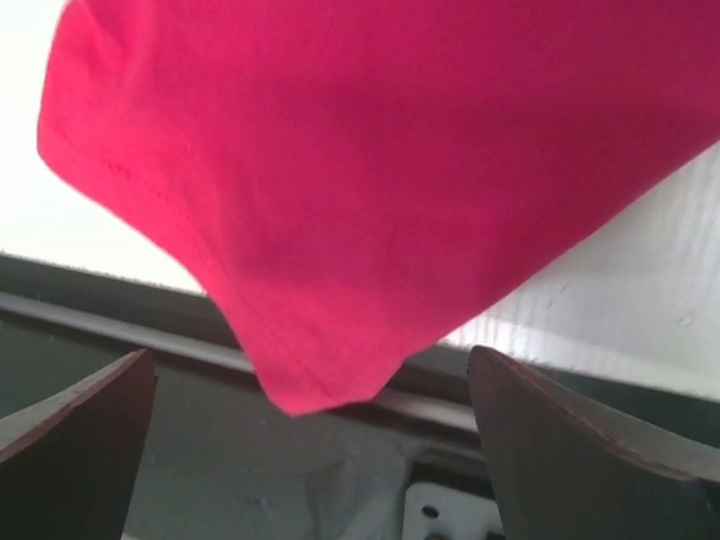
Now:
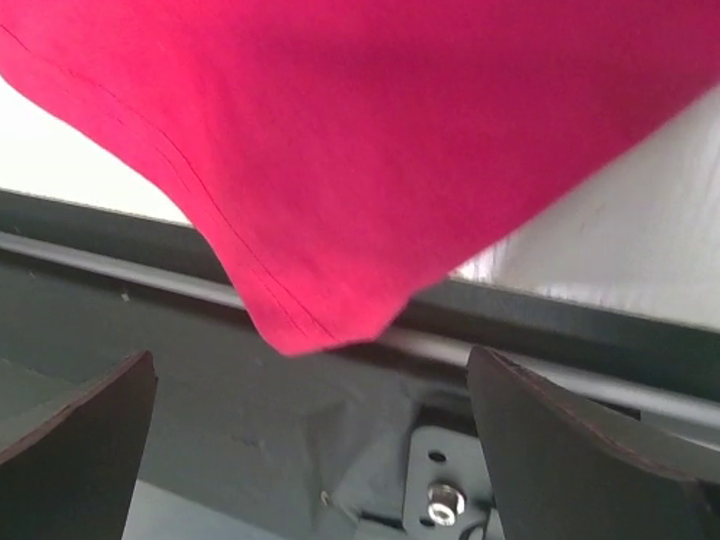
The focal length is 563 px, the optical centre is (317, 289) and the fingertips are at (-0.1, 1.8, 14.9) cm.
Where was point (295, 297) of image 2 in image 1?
[299, 360]
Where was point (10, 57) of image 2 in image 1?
[57, 150]
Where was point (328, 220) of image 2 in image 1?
[331, 290]
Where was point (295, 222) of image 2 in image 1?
[301, 289]
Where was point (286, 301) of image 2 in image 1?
[291, 363]
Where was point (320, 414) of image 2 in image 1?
[320, 472]
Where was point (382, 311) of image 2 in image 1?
[379, 373]
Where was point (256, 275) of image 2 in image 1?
[264, 339]
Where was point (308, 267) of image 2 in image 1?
[312, 332]
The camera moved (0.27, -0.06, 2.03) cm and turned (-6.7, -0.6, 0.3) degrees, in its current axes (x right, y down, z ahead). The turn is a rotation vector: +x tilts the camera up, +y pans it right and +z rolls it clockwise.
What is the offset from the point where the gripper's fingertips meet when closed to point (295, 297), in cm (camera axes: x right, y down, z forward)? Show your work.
In image 1: (299, 360)
Lens distortion: small
Corrected for the turn = (299, 360) rotated by (6.7, 0.6, -0.3) degrees = (305, 294)
Parallax in x = 305 - 295 = 10 px
Pixels from centre = 305 - 317 = -12 px
Depth = (focal length * move right - pixels from centre * move ahead) / parallax = (563 * 0.27 - (-12) * 2.03) / 10 = (152.01 - (-24.36)) / 10 = 176.37 / 10 = 17.6 cm
Right of the camera = (x - centre x) * depth / focal length = (295 - 317) * 17.6 / 563 = -0.7 cm
Down from the camera = (y - centre y) * depth / focal length = (297 - 289) * 17.6 / 563 = 0.3 cm
Offset = (right, down, depth) - fingertips = (-0.7, 0.3, 17.6) - (-0.1, 1.8, 14.9) = (-0.6, -1.5, 2.7) cm
Between the fingers? no
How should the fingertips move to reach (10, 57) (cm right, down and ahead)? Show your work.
In image 1: (57, 150)
Lens distortion: small
Corrected for the turn = (57, 150) rotated by (6.7, 0.6, -0.3) degrees = (54, 80)
Parallax in x = 54 - 10 = 44 px
Pixels from centre = 54 - 317 = -263 px
Depth = (focal length * move right - pixels from centre * move ahead) / parallax = (563 * 0.27 - (-263) * 2.03) / 44 = (152.01 - (-533.89)) / 44 = 685.9 / 44 = 15.6 cm
Right of the camera ~ -8.7 cm
Down from the camera ~ -6.5 cm
Offset = (right, down, depth) - fingertips = (-8.7, -6.5, 15.6) - (-0.1, 1.8, 14.9) = (-8.6, -8.3, 0.7) cm
Between the fingers? no
